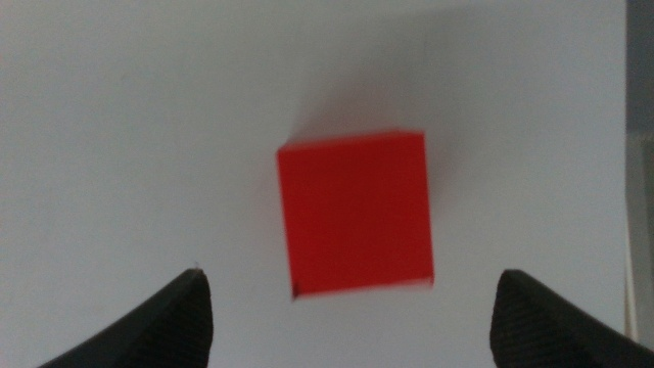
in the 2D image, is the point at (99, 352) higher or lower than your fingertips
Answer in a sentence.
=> In the 2D image, the point at (99, 352) appears lower than the fingertips.
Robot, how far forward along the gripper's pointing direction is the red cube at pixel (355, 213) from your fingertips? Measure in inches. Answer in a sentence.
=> The along-axis distance from the fingertips to the red cube at pixel (355, 213) works out to 1.7 inches.
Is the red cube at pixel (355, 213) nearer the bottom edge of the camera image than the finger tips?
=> No.
